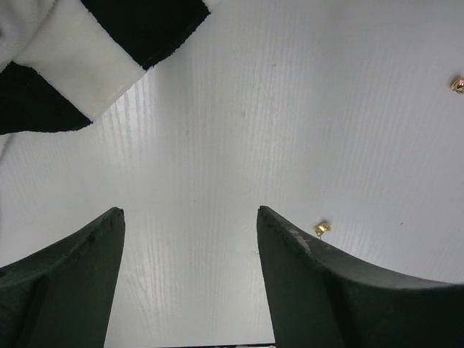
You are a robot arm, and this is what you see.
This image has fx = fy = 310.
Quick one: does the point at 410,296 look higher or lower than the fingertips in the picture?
In the picture, the point at 410,296 appears lower than the fingertips.

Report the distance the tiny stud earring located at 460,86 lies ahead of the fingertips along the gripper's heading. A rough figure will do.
About 11cm.

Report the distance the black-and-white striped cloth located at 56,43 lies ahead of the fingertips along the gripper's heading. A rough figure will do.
About 11cm.

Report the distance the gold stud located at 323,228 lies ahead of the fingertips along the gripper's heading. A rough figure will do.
About 6cm.

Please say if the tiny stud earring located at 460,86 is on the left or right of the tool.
The tiny stud earring located at 460,86? right.

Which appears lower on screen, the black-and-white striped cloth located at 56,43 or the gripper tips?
The gripper tips are lower in the image.

